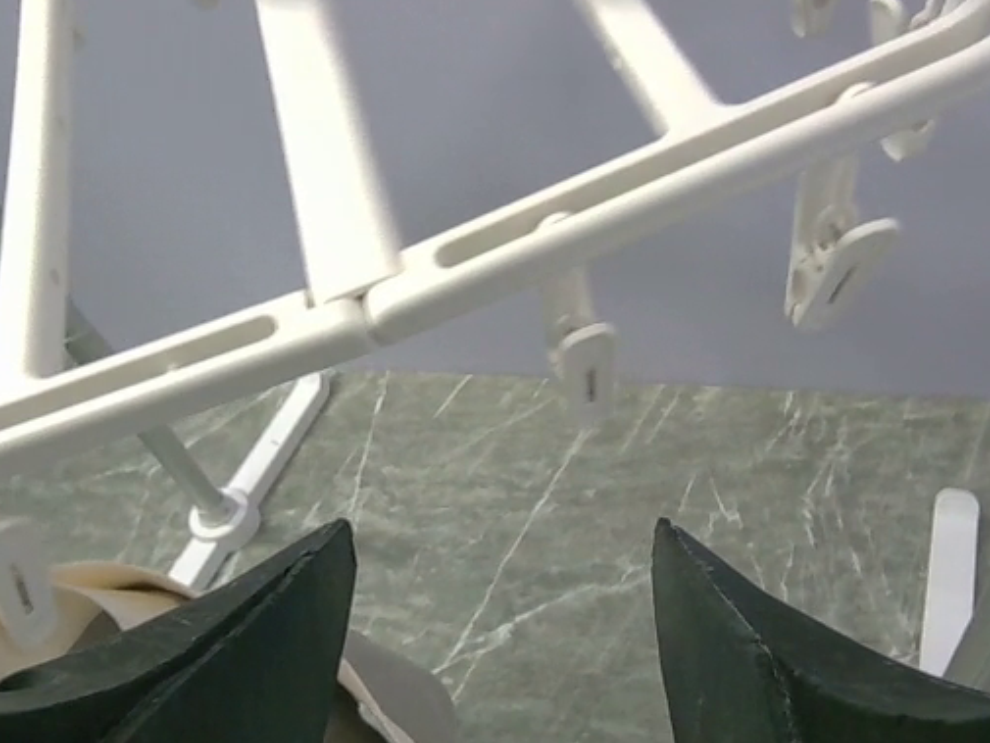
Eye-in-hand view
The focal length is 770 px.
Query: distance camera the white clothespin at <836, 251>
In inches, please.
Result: 7.7
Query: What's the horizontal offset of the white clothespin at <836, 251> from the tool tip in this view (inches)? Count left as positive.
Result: -3.3
